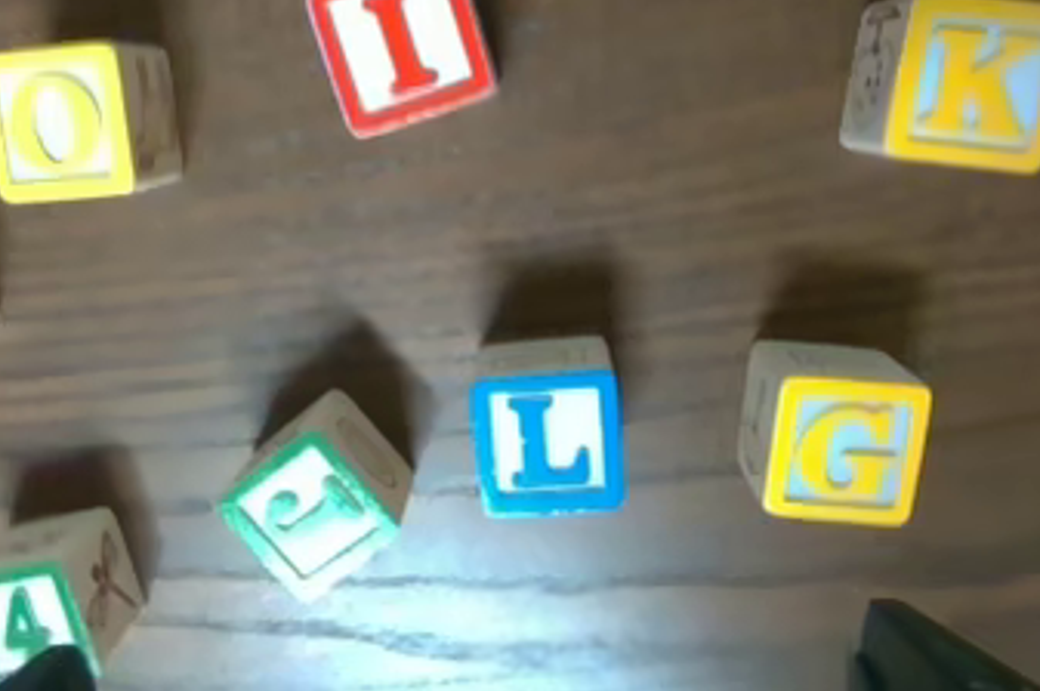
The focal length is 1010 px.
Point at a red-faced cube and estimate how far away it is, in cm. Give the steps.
Position in the image: (399, 32)
Endpoints: (325, 65), (477, 15)
Apparent span = √((477 - 325)² + (65 - 15)²) = 160 px
Physical span ≈ 3.1 cm
Depth = focal length · physical span / apparent span = 1010 · 3.1 / 160 = 19.6 cm
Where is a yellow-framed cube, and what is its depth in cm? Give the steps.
Position in the image: (837, 405)
Endpoints: (823, 519), (844, 347)
Apparent span = √((844 - 823)² + (519 - 347)²) = 173 px
Physical span ≈ 3.7 cm
Depth = focal length · physical span / apparent span = 1010 · 3.7 / 173 = 21.6 cm
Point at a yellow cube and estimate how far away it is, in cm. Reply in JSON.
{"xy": [961, 53], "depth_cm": 18.3}
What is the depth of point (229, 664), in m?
0.26
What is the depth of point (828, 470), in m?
0.20
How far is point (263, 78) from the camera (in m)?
0.23
